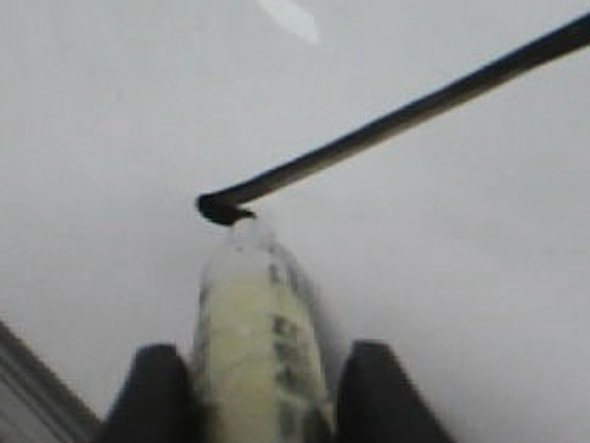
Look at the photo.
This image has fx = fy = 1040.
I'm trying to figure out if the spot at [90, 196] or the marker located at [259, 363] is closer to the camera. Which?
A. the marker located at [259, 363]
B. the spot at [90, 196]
A.
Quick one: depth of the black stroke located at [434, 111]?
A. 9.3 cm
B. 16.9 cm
B.
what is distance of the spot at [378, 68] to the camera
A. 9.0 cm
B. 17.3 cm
B.
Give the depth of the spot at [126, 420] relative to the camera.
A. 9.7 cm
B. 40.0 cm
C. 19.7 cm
A.
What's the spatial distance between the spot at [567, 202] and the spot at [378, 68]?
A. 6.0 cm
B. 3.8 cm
B.
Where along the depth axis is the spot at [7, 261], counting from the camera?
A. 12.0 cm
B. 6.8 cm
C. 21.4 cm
C.
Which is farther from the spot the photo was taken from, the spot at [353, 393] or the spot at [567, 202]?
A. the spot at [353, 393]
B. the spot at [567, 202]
B.
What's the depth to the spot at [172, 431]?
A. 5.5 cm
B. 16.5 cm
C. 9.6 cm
C.
